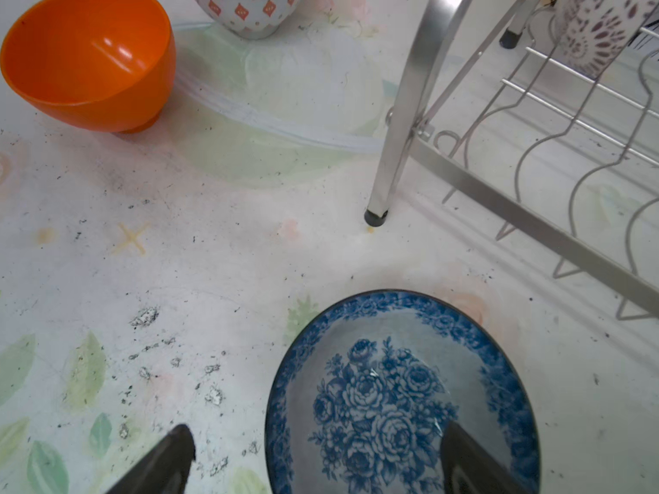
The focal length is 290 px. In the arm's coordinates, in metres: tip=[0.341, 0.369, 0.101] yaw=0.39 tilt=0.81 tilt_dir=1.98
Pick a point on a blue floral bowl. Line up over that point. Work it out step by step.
Blue floral bowl: pixel (391, 367)
Going straight down, the gripper lands at: (315, 415)
Error right in the image ≈ 0.047 m
Error up in the image ≈ 0.025 m
Image right, in the arm's axes = (cos(yaw), sin(yaw)) = (cos(0.39), sin(0.39)) = (0.925, 0.380)
Image up, in the arm's axes = (-sin(yaw), cos(yaw)) = (-0.380, 0.925)
Move = error right × image right + error up × image up = 0.047 × (0.925, 0.380) + 0.025 × (-0.380, 0.925) = (0.034, 0.041) m
Goal = tip + move = (0.341, 0.369) + (0.034, 0.041) = (0.375, 0.410) m
Distance to move = √(0.034² + 0.041²) = 0.053 m
Lined up to begin with (within 0.02 m)? 0.053 ≥ 0.02, so no
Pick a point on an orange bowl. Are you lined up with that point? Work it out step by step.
Orange bowl: pixel (86, 60)
Going straight down, the gripper lands at: (315, 415)
Error right in the image ≈ -0.181 m
Error up in the image ≈ 0.243 m
Image right, in the arm's axes = (cos(yaw), sin(yaw)) = (cos(0.39), sin(0.39)) = (0.925, 0.380)
Image up, in the arm's axes = (-sin(yaw), cos(yaw)) = (-0.380, 0.925)
Move = error right × image right + error up × image up = -0.181 × (0.925, 0.380) + 0.243 × (-0.380, 0.925) = (-0.260, 0.156) m
Goal = tip + move = (0.341, 0.369) + (-0.260, 0.156) = (0.081, 0.525) m
Distance to move = √((-0.260)² + 0.156²) = 0.303 m
Lined up (within 0.02 m)? 0.303 ≥ 0.02, so no
